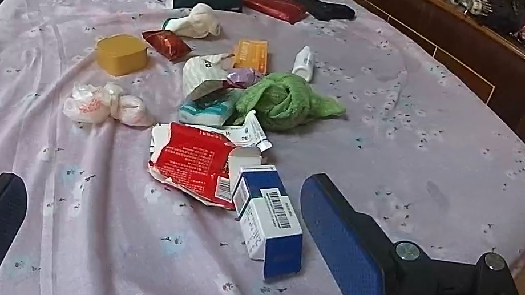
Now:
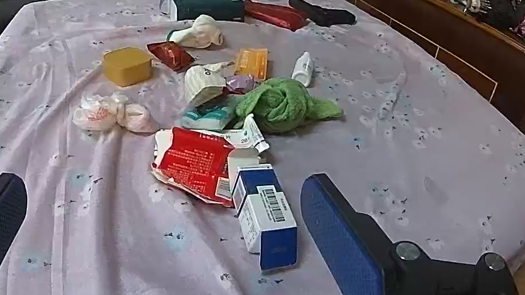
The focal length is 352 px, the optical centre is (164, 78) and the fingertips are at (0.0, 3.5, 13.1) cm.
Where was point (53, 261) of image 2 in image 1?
[42, 266]
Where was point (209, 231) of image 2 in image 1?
[209, 235]
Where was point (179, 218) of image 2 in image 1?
[177, 221]
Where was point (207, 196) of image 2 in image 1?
[206, 197]
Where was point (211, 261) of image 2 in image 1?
[213, 268]
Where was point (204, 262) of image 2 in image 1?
[205, 269]
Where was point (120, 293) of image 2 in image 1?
out of view
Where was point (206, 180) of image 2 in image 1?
[205, 179]
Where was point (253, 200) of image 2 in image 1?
[257, 204]
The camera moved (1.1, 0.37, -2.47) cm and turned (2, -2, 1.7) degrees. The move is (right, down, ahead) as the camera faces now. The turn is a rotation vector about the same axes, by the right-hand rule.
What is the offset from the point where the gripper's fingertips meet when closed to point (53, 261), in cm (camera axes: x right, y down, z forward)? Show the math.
Match in image 1: (42, 266)
Lens distortion: too large to triangulate
Depth: about 26.2 cm
Right of the camera: about -9.5 cm
Down from the camera: about 15.8 cm
Offset = (right, down, depth) - fingertips = (-9.5, 15.8, 26.2) - (0.0, 3.5, 13.1) = (-9.5, 12.3, 13.1) cm
Between the fingers? no
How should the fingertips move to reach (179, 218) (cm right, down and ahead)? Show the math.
Match in image 1: (177, 221)
Lens distortion: small
Corrected for the turn = (177, 221) rotated by (-2, 2, -1.7) degrees = (194, 235)
Disparity in y = 235 - 218 = 17 px
Pixels from centre = 235 - 78 = 157 px
Depth = (focal length * move down - pixels from centre * move ahead) / disparity = (352 * 0.37 - 157 * (-2.47)) / 17 = (130.24 - (-387.79)) / 17 = 518.03 / 17 = 30.5 cm
Right of the camera: about 1.4 cm
Down from the camera: about 12.9 cm
Offset = (right, down, depth) - fingertips = (1.4, 12.9, 30.5) - (0.0, 3.5, 13.1) = (1.4, 9.4, 17.4) cm
Between the fingers? no
